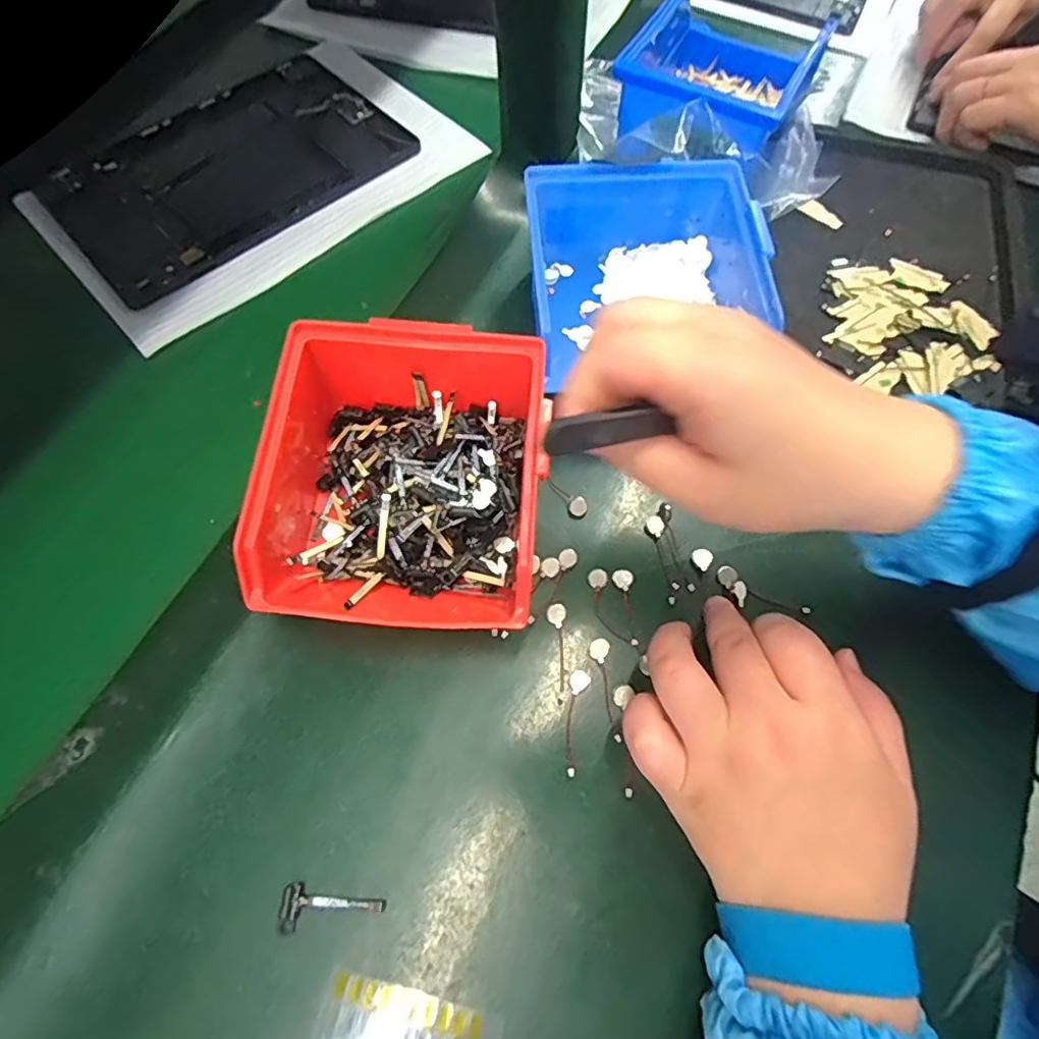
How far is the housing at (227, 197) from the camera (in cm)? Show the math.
Edge pixels: (81, 253), (360, 96)
True size ≈ 23.0 cm
Size in the image = √((360 - 81)² + (253 - 96)²) = 320 px
Focal length ≈ 600 px
Distance = focal length × true size / size in the image = 600 × 23.0 / 320 = 43.1 cm
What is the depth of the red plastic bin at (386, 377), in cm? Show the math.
Edge pixels: (249, 474), (547, 474)
True size ≈ 14.3 cm
Size in the image = 547 - 249 = 298 px
Distance = focal length × true size / size in the image = 600 × 14.3 / 298 = 28.8 cm
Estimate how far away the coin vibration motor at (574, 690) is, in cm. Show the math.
Edge pixels: (584, 670), (566, 775)
True size ≈ 4.8 cm
Size in the image = √((584 - 566)² + (775 - 670)²) = 107 px
Distance = focal length × true size / size in the image = 600 × 4.8 / 107 = 26.9 cm
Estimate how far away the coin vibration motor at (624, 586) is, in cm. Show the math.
Edge pixels: (617, 569), (639, 644)
True size ≈ 3.8 cm
Size in the image = √((639 - 617)² + (644 - 569)²) = 78 px
Distance = focal length × true size / size in the image = 600 × 3.8 / 78 = 29.2 cm
